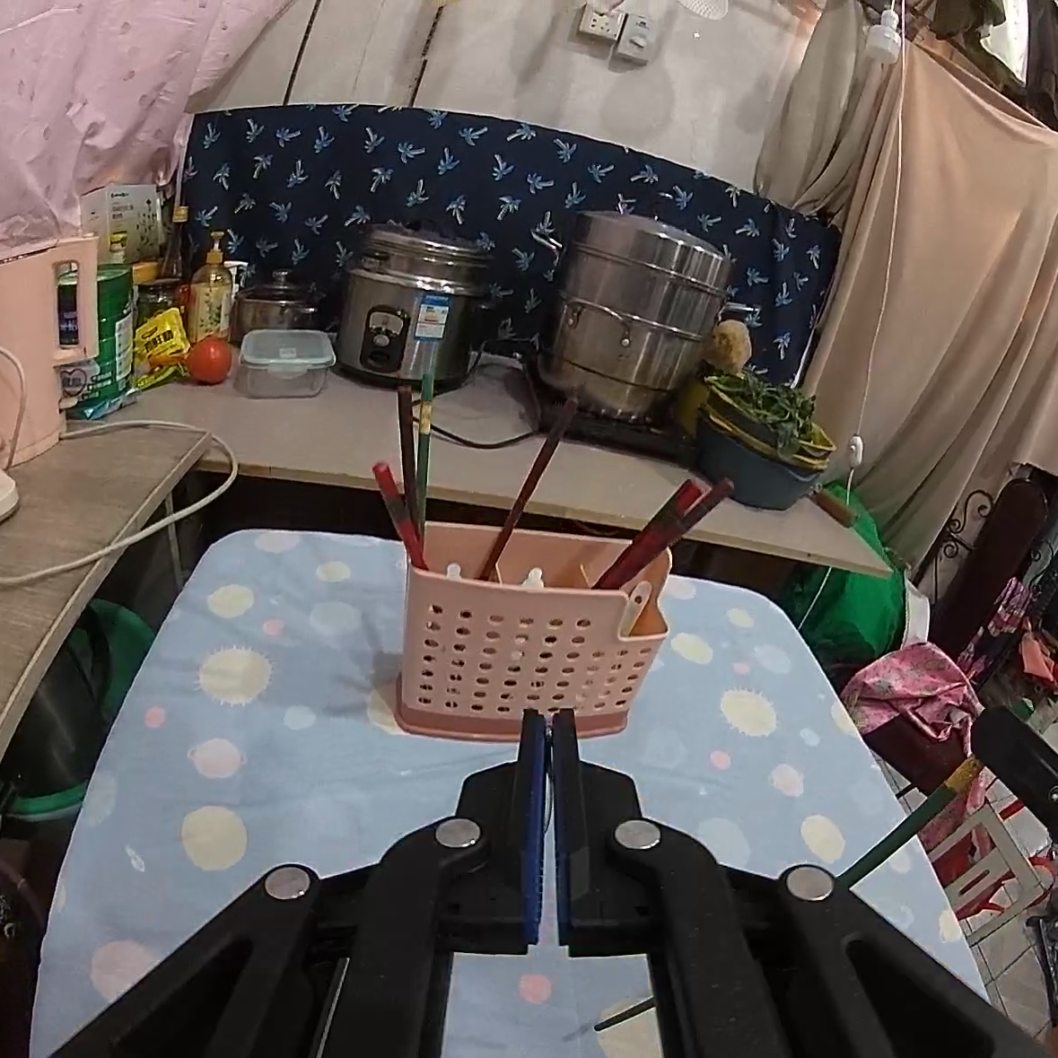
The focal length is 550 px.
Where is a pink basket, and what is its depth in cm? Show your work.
Pixel: (490, 651)
Edge pixels: (404, 626), (657, 649)
Apparent size = sqrt((657 - 404)^2 + (649 - 626)^2) = 254 px
True size ≈ 17.7 cm
Depth = focal length * true size / apparent size = 550 * 17.7 / 254 = 38.3 cm
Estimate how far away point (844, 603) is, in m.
0.978
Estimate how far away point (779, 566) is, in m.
0.940
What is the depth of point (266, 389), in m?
0.708
